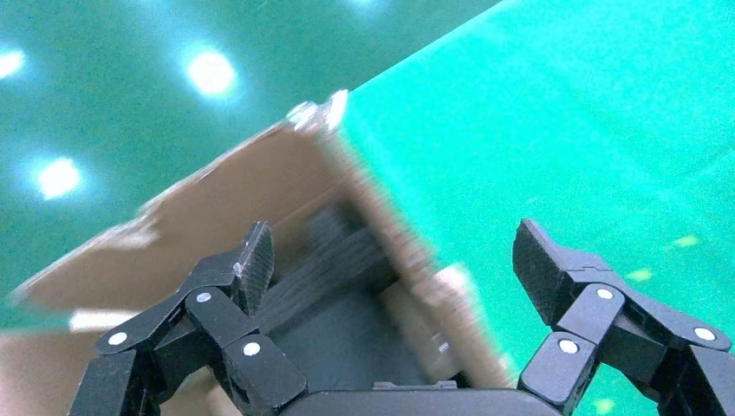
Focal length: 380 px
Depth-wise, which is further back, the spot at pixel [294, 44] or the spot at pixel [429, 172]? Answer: Of the spot at pixel [294, 44] and the spot at pixel [429, 172], the more remote from the camera is the spot at pixel [294, 44].
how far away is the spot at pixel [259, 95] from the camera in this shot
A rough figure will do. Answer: Measured from the camera, the spot at pixel [259, 95] is 53 centimetres away.
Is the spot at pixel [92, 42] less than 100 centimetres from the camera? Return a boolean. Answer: True
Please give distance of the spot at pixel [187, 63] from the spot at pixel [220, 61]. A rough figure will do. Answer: The distance of the spot at pixel [187, 63] from the spot at pixel [220, 61] is about 5 centimetres.
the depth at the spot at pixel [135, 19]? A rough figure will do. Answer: The camera sees the spot at pixel [135, 19] at a depth of 57 centimetres.
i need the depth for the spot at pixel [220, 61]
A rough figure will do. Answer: The camera's distance to the spot at pixel [220, 61] comes out to 55 centimetres.
